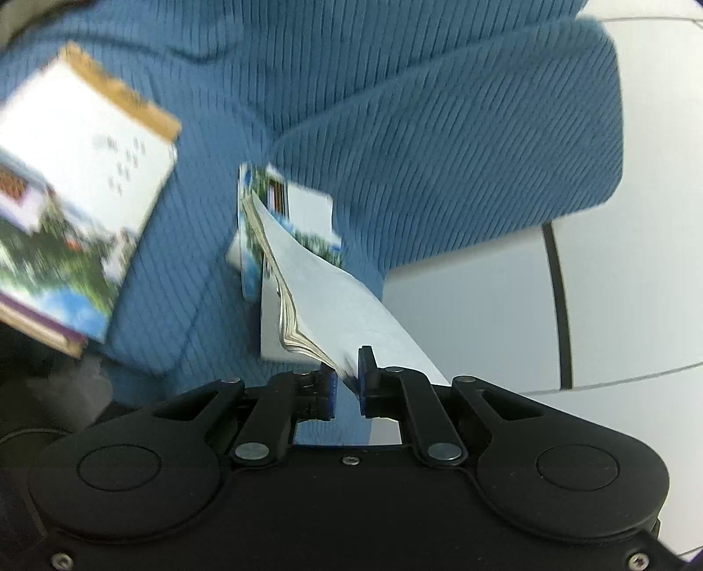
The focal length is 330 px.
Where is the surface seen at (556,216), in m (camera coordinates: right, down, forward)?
(0.374, -0.111, 0.509)

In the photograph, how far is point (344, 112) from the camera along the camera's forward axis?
39.2 cm

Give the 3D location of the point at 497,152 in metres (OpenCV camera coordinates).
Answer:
(0.216, -0.185, 0.427)

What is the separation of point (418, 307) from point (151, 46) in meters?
0.69

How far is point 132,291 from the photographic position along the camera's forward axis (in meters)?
0.25

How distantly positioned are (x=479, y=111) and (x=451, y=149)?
74mm

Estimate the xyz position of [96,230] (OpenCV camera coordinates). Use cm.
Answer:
(-19.5, -3.6, 19.5)

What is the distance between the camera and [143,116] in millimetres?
266

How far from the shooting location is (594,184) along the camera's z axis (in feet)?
1.45

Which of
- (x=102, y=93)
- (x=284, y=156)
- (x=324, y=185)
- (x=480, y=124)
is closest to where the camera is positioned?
(x=102, y=93)

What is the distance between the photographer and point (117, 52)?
0.775 feet

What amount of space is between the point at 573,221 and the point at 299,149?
22.49 inches

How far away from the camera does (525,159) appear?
42.9 cm

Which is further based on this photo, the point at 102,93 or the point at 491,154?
the point at 491,154

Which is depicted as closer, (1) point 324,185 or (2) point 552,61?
(2) point 552,61

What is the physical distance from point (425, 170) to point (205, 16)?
40.1 centimetres

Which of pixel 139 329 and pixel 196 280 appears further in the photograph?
pixel 196 280

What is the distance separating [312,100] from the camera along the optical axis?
1.347ft

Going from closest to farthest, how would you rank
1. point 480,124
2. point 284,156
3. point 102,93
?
1. point 102,93
2. point 480,124
3. point 284,156

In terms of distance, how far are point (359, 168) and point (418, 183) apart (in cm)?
9.7

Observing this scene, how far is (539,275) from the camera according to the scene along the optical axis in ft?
1.93

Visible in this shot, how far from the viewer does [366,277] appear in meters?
0.63

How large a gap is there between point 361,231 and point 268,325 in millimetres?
283
